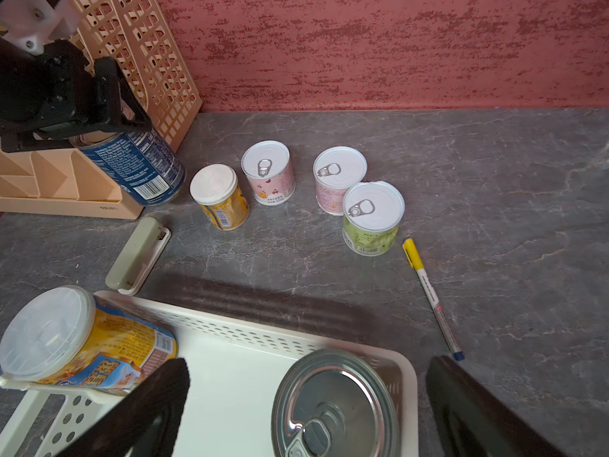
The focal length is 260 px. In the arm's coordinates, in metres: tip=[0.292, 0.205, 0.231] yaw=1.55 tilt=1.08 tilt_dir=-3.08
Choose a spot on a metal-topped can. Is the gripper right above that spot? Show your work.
Metal-topped can: pixel (334, 407)
Spot straight below the gripper: (328, 397)
Gap right in the image ≈ 0.004 m
Gap up in the image ≈ -0.006 m
Image right, in the arm's axes = (cos(yaw), sin(yaw)) = (cos(1.55), sin(1.55)) = (0.021, 1.000)
Image up, in the arm's axes = (-sin(yaw), cos(yaw)) = (-1.000, 0.021)
Move = gap right × image right + gap up × image up = 0.004 × (0.021, 1.000) + (-0.006) × (-1.000, 0.021) = (0.006, 0.004) m
Goal = tip + move = (0.292, 0.205) + (0.006, 0.004) = (0.298, 0.209) m
Length of the move = √(0.006² + 0.004²) = 0.007 m
Lined up (within 0.02 m)? 0.007 < 0.02, so yes
